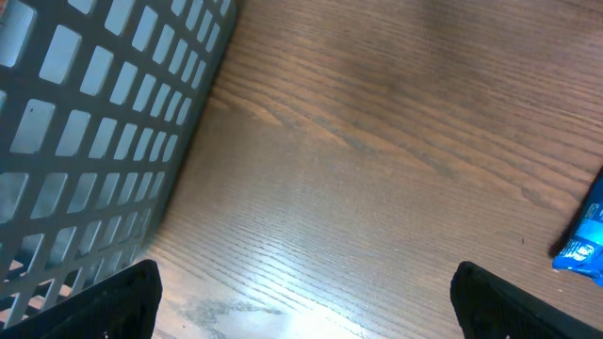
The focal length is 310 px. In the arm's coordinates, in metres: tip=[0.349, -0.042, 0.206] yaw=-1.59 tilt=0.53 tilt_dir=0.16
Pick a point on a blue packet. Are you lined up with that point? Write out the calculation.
Blue packet: pixel (578, 258)
Spot straight below the gripper: (324, 217)
Error right in the image ≈ 0.225 m
Error up in the image ≈ -0.030 m
Image right, in the arm's axes = (cos(yaw), sin(yaw)) = (cos(-1.59), sin(-1.59)) = (-0.019, -1.000)
Image up, in the arm's axes = (-sin(yaw), cos(yaw)) = (1.000, -0.019)
Move = error right × image right + error up × image up = 0.225 × (-0.019, -1.000) + (-0.030) × (1.000, -0.019) = (-0.034, -0.224) m
Target = tip + move = (0.349, -0.042) + (-0.034, -0.224) = (0.315, -0.266) m
Distance to move = √((-0.034)² + (-0.224)²) = 0.227 m
Lined up (within 0.02 m)? 0.227 ≥ 0.02, so no
